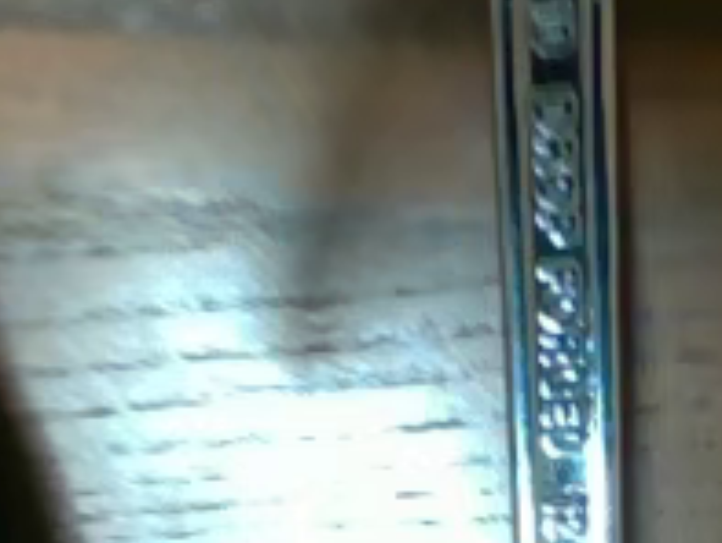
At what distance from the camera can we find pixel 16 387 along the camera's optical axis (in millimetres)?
124

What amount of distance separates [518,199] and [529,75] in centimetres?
1.1

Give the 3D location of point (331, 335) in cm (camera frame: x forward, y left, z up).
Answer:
(11.7, 0.3, -0.6)

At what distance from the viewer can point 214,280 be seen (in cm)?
11.6

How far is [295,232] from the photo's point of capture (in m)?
0.113

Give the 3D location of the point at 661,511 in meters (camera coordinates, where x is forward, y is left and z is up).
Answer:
(0.120, -0.031, -0.025)

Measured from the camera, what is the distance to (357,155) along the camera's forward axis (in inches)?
4.30

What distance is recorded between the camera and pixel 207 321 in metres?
0.118

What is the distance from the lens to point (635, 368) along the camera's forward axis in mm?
114

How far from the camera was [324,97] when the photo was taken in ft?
0.353

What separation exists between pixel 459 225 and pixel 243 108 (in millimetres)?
22

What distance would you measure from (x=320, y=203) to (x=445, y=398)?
0.92 inches

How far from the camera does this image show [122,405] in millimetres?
123

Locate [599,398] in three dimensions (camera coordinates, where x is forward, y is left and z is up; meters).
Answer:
(0.111, -0.023, -0.012)

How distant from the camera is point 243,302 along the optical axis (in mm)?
117
